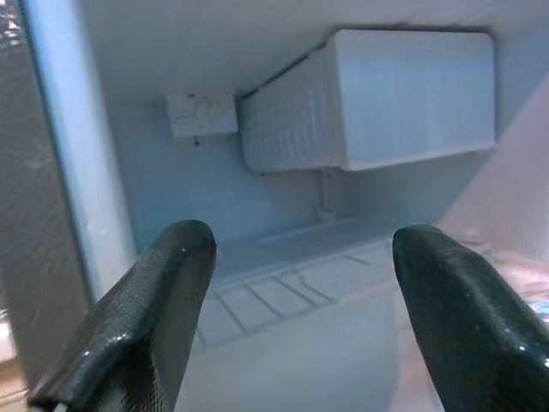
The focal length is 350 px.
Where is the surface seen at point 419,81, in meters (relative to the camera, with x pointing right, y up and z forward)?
(0.123, 0.111, 0.301)

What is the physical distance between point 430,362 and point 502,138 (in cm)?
31.3

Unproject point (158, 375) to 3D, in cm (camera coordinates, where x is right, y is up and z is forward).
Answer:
(-2.2, -3.0, 6.3)

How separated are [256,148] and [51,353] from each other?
35.2 cm

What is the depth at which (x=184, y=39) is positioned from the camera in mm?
249

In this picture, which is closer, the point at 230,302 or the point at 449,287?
the point at 449,287

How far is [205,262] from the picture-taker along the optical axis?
0.303ft

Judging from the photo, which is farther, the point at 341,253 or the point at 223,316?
the point at 341,253

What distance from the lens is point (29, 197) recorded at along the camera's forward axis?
0.109m

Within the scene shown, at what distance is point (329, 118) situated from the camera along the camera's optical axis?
0.952ft

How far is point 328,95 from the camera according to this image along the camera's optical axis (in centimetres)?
28.5

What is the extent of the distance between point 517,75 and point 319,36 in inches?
7.05

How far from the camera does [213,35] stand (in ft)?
0.819

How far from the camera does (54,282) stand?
0.113 metres

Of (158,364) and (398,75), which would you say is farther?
(398,75)

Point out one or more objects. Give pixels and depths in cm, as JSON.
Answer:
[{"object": "white freezer box", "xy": [377, 99], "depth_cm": 28.8}, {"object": "thermostat dial", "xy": [202, 114], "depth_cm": 42.5}]

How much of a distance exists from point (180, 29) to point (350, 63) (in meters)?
0.128

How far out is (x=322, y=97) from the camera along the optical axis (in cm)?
29.3
